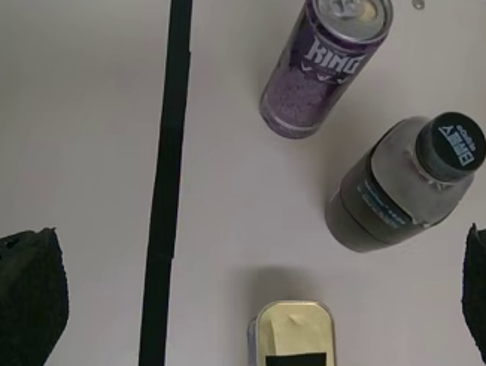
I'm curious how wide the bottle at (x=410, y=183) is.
6.5 cm
